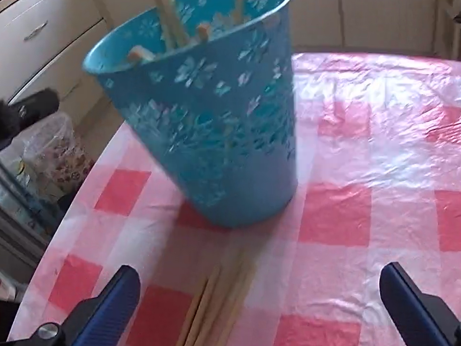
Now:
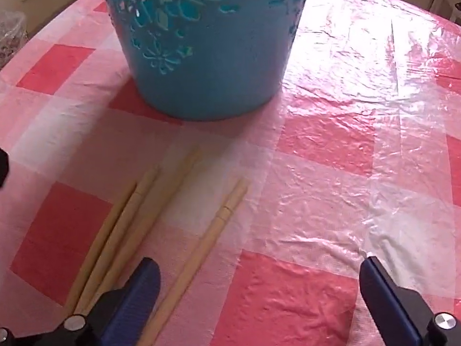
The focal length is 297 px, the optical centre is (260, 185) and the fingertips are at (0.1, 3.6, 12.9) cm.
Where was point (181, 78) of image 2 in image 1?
[222, 205]
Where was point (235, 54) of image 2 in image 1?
[253, 188]
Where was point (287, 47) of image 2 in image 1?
[291, 165]
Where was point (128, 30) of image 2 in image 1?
[177, 179]
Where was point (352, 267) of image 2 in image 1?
[355, 315]
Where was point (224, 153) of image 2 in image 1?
[262, 249]
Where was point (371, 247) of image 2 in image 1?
[369, 299]
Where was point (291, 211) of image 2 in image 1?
[311, 284]
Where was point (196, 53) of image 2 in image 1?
[228, 192]
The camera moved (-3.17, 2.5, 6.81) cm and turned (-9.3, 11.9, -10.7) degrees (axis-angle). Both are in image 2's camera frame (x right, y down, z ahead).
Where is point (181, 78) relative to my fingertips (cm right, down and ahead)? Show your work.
In image 1: (222, 205)
Lens distortion: too large to triangulate
Depth ≈ 13.6 cm
Right of the camera ≈ -3.9 cm
Down from the camera ≈ -5.3 cm
From the fingertips = (right, down, depth) - fingertips = (-3.9, -5.3, 13.6) - (0.1, 3.6, 12.9) = (-4.0, -8.9, 0.7) cm
Between the fingers? no
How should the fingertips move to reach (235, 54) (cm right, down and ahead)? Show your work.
In image 1: (253, 188)
Lens distortion: too large to triangulate
Depth ≈ 12.6 cm
Right of the camera ≈ -1.2 cm
Down from the camera ≈ -6.0 cm
From the fingertips = (right, down, depth) - fingertips = (-1.2, -6.0, 12.6) - (0.1, 3.6, 12.9) = (-1.3, -9.6, -0.3) cm
Between the fingers? no
